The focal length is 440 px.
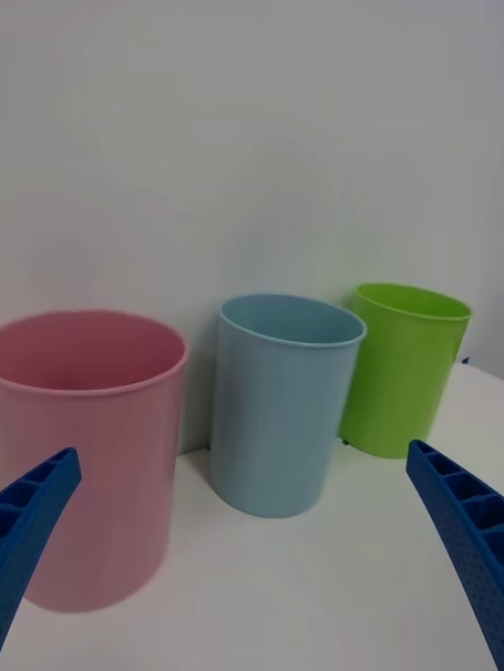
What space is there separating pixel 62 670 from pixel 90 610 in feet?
0.156

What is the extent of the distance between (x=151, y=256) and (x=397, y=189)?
0.397m

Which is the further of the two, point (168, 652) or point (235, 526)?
point (235, 526)

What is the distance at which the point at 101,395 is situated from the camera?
0.296 m

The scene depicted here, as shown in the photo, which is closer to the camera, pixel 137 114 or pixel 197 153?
pixel 137 114

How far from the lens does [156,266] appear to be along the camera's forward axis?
18.50 inches

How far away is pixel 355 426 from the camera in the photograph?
648 millimetres

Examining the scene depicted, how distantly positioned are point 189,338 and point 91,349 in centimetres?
13.0

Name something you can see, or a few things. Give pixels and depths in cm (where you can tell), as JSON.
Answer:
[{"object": "light blue bin", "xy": [280, 421], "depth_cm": 45.4}, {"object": "pink bin", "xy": [83, 454]}]

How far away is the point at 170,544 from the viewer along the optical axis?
45.4cm

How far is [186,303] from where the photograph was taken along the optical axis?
51.1 cm

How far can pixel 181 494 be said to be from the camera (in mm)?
523

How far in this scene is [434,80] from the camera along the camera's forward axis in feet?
1.998

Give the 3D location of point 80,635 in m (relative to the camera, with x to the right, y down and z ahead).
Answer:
(-0.143, 0.250, 0.359)

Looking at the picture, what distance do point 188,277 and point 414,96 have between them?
1.346 feet

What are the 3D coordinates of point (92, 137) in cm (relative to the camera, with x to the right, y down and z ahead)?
(-14.3, -17.7, 38.5)

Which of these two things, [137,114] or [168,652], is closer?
[168,652]

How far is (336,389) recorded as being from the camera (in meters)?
0.460
